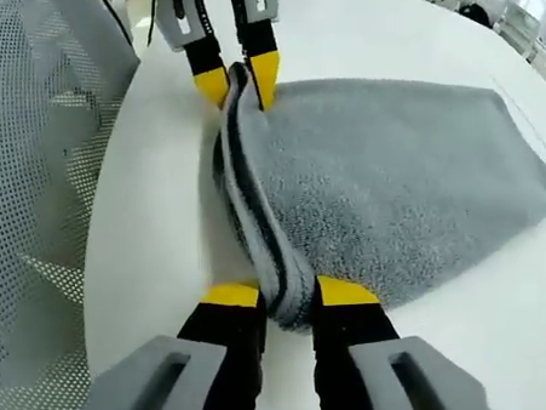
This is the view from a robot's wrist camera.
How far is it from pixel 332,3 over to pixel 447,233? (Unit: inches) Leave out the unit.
16.9

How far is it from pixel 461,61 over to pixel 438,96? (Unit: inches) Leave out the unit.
9.1

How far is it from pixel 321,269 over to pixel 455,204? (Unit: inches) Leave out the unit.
4.3

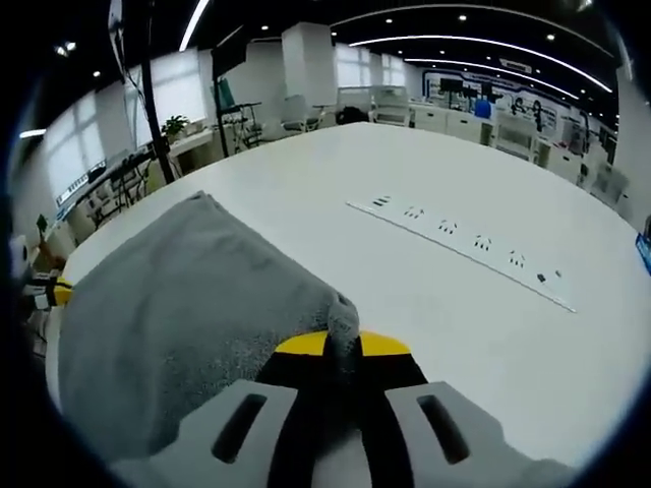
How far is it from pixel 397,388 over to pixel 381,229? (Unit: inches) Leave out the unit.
6.6

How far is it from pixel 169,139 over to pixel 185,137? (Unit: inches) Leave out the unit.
10.8

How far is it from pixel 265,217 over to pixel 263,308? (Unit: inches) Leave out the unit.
5.4

